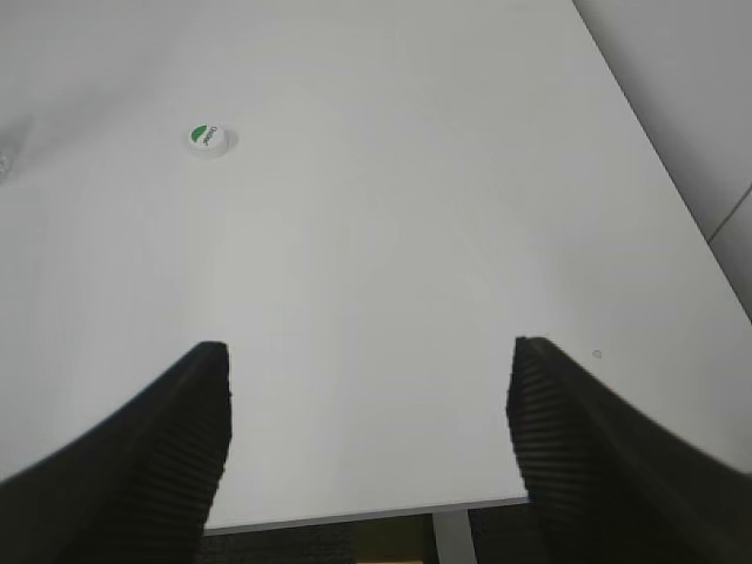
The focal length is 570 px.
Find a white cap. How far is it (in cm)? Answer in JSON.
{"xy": [207, 140], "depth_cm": 43.0}
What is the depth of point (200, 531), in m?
0.103
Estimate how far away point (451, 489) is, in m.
0.297
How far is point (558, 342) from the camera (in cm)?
34.7
